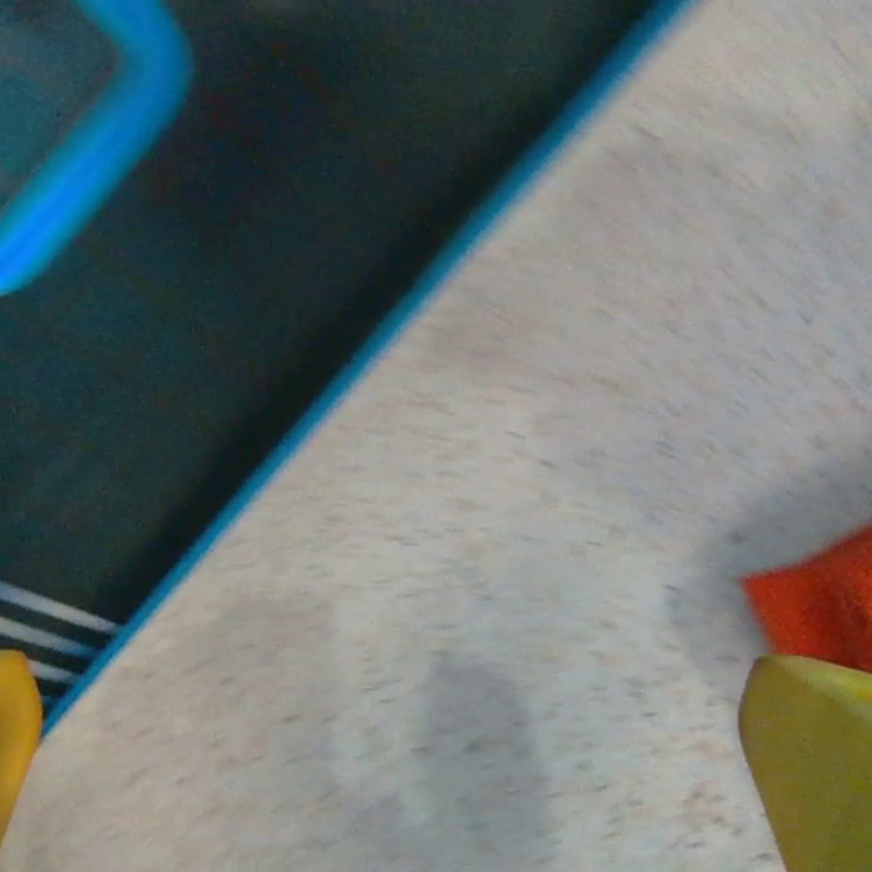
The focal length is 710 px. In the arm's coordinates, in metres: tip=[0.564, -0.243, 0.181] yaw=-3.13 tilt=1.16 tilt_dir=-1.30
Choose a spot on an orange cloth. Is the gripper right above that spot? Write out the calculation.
Orange cloth: at (869, 607)
Going straight down, the gripper lands at: (664, 824)
Gap right in the image ≈ 0.063 m
Gap up in the image ≈ 0.032 m
Image right, in the arm's axes = (cos(yaw), sin(yaw)) = (cos(-3.13), sin(-3.13)) = (-1.000, -0.012)
Image up, in the arm's axes = (-sin(yaw), cos(yaw)) = (0.012, -1.000)
Move = gap right × image right + gap up × image up = 0.063 × (-1.000, -0.012) + 0.032 × (0.012, -1.000) = (-0.063, -0.033) m
Goal = tip + move = (0.564, -0.243) + (-0.063, -0.033) = (0.501, -0.276) m
Length of the move = √((-0.063)² + (-0.033)²) = 0.071 m
Lined up (within 0.02 m)? 0.071 ≥ 0.02, so no
